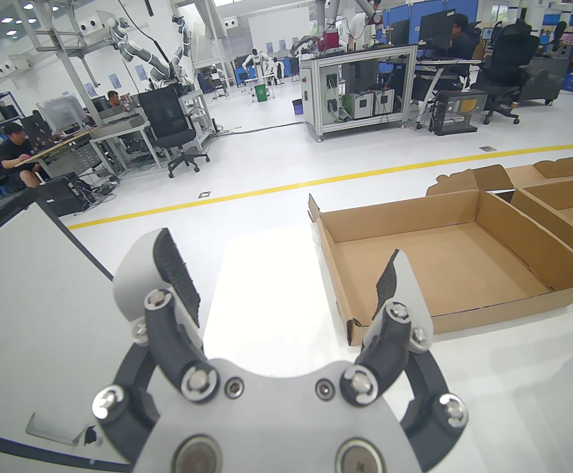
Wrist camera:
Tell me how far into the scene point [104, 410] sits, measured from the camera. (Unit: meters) about 0.062 m
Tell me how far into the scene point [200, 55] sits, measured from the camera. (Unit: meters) about 5.166 m
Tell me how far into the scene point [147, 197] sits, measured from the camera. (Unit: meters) about 2.573 m
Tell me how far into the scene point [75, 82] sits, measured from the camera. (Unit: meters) about 3.042 m
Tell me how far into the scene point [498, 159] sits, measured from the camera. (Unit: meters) about 1.907 m
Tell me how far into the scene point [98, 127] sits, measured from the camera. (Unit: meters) about 3.072 m
